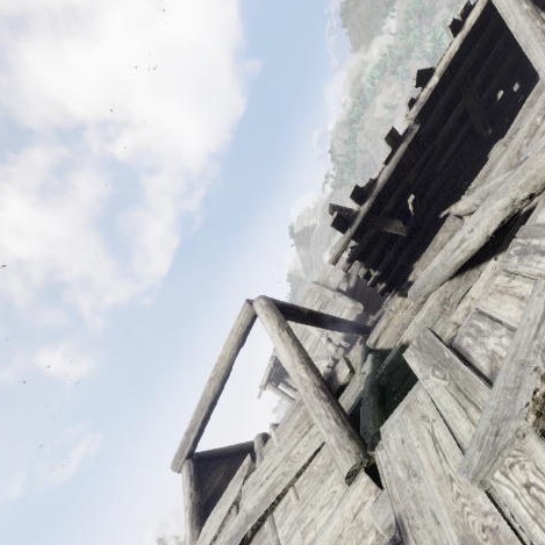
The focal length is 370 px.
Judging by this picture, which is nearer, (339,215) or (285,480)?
(285,480)

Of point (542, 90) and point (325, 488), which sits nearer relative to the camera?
point (325, 488)

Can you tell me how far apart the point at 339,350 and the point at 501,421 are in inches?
568

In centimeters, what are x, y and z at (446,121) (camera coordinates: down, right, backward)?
(-404, 470, -955)

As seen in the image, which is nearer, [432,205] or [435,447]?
[435,447]

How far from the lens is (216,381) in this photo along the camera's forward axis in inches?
370

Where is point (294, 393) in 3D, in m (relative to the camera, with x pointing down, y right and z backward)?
(8.05, 1.60, -24.75)

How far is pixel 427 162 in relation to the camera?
9.64m

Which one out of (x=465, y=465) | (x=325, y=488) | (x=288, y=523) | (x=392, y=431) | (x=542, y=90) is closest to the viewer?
(x=465, y=465)

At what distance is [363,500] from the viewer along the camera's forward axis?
4.23m

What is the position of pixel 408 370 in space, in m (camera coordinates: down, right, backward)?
(1.72, 2.42, -6.36)

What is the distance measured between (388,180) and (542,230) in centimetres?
647

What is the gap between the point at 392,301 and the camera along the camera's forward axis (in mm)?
10514

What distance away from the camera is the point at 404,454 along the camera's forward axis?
12.0 feet

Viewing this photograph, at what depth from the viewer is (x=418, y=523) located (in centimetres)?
297

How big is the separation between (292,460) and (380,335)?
5.60m

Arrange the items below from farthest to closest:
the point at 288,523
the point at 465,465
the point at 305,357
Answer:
1. the point at 305,357
2. the point at 288,523
3. the point at 465,465

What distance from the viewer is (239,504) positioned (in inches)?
260

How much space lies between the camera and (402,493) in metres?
3.38

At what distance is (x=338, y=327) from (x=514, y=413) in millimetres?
8655

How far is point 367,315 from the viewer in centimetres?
1748

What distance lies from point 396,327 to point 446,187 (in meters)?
4.56

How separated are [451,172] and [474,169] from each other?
4.20 feet
